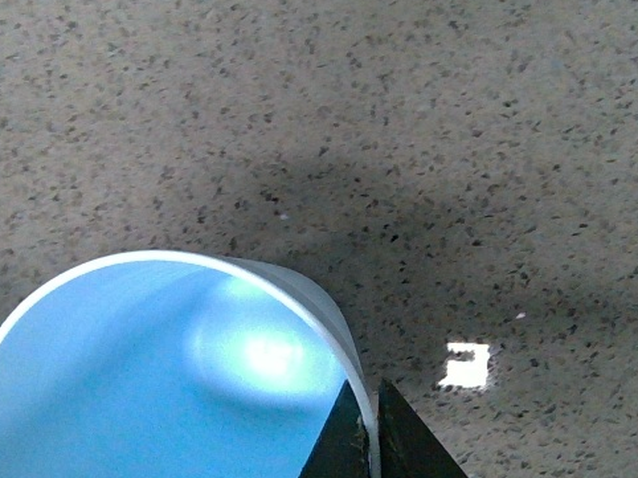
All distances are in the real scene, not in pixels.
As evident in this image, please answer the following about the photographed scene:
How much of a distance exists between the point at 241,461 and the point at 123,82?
0.126 m

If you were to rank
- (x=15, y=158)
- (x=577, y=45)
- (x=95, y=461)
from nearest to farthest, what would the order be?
1. (x=95, y=461)
2. (x=577, y=45)
3. (x=15, y=158)

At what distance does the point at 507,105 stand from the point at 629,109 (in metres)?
0.035

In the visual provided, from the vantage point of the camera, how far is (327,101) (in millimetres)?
168

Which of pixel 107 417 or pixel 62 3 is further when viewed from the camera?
pixel 62 3

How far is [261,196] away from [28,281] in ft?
0.292

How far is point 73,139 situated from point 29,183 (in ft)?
0.073

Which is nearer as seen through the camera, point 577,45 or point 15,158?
point 577,45

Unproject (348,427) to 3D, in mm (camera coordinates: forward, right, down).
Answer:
(82, 5, 30)

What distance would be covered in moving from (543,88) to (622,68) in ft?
0.075

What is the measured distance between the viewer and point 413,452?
7.6cm

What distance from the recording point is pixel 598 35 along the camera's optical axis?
159 millimetres

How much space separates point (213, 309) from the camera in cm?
17.0

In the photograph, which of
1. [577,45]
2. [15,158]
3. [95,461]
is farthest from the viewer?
[15,158]

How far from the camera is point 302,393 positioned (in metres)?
0.169

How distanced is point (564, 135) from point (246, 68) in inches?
3.93

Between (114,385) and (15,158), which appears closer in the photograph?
(114,385)

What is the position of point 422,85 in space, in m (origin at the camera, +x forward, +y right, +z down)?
(0.165, 0.032, -0.047)

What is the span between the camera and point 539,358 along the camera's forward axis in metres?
0.163

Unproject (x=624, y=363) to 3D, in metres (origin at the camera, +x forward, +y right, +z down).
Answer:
(0.161, 0.094, 0.038)

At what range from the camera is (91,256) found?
17.9 cm

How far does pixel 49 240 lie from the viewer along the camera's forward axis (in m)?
0.180

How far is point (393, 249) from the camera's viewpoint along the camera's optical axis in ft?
0.549
